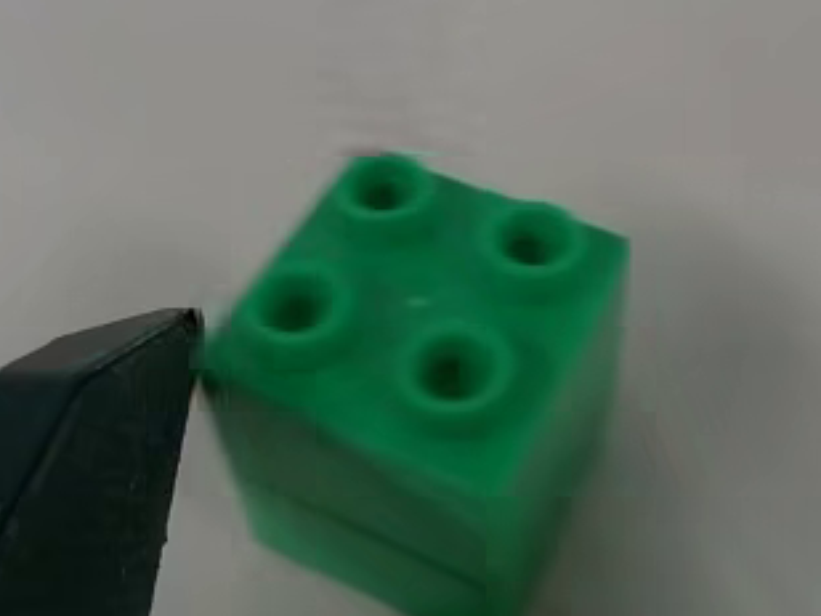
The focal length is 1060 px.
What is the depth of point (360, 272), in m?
0.109
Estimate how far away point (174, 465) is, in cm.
9.6
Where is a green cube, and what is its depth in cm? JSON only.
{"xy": [413, 375], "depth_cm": 9.7}
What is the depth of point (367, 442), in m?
0.097
